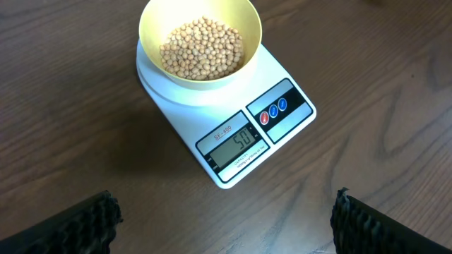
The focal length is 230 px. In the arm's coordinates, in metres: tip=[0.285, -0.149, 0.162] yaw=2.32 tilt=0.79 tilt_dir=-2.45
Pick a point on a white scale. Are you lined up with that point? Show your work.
White scale: at (234, 121)
Going straight down, the gripper lands at: (216, 206)
Offset right in the picture ≈ 0.017 m
Offset up in the picture ≈ 0.093 m
Picture right, in the arm's axes = (cos(yaw), sin(yaw)) = (cos(2.32), sin(2.32)) = (-0.681, 0.732)
Picture up, in the arm's axes = (-sin(yaw), cos(yaw)) = (-0.732, -0.681)
Move = offset right × picture right + offset up × picture up = 0.017 × (-0.681, 0.732) + 0.093 × (-0.732, -0.681) = (-0.080, -0.051) m
Goal = tip + move = (0.285, -0.149) + (-0.080, -0.051) = (0.205, -0.200) m
Distance to move = √((-0.080)² + (-0.051)²) = 0.095 m
Lined up (within 0.02 m)? 0.095 ≥ 0.02, so no
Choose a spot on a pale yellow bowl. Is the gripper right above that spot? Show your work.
Pale yellow bowl: at (167, 13)
Going straight down, the gripper lands at: (216, 206)
Offset right in the picture ≈ -0.061 m
Offset up in the picture ≈ 0.196 m
Picture right, in the arm's axes = (cos(yaw), sin(yaw)) = (cos(2.32), sin(2.32)) = (-0.681, 0.732)
Picture up, in the arm's axes = (-sin(yaw), cos(yaw)) = (-0.732, -0.681)
Move = offset right × picture right + offset up × picture up = -0.061 × (-0.681, 0.732) + 0.196 × (-0.732, -0.681) = (-0.102, -0.178) m
Goal = tip + move = (0.285, -0.149) + (-0.102, -0.178) = (0.183, -0.327) m
Distance to move = √((-0.102)² + (-0.178)²) = 0.205 m
Lined up (within 0.02 m)? 0.205 ≥ 0.02, so no
